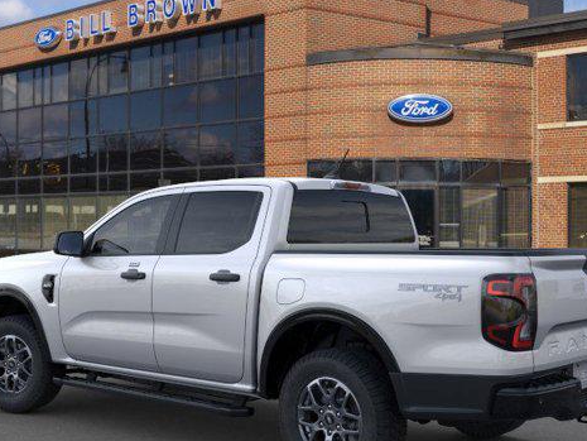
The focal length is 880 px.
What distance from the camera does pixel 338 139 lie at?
24547mm

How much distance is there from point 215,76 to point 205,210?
22.2 metres

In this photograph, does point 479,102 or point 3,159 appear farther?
point 3,159

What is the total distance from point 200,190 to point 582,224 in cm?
1885

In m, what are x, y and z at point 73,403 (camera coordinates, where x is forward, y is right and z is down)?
(7.86, -1.95, 1.63)

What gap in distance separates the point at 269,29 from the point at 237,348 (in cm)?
2126

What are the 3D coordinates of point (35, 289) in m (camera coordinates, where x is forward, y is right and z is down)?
(7.27, -2.11, 0.57)

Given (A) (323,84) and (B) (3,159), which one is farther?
(B) (3,159)

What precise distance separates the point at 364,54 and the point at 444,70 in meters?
2.24

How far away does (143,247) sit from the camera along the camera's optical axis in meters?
6.66

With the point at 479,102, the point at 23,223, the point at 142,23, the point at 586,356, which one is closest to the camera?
the point at 586,356

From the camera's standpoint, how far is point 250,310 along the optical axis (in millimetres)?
5713

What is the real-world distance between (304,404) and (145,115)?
2559 centimetres

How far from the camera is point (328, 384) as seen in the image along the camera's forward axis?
17.4 feet

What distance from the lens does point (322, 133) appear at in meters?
24.8

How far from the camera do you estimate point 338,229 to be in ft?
20.9

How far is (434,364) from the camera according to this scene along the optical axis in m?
4.82

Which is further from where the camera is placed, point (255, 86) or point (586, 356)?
point (255, 86)

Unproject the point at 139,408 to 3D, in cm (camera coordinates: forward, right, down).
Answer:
(768, -134, 164)

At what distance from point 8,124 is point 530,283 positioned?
110 feet

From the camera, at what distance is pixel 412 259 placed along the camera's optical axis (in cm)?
495

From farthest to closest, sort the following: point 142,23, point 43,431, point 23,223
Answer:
point 23,223 → point 142,23 → point 43,431

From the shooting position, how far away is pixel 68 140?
32.8 m
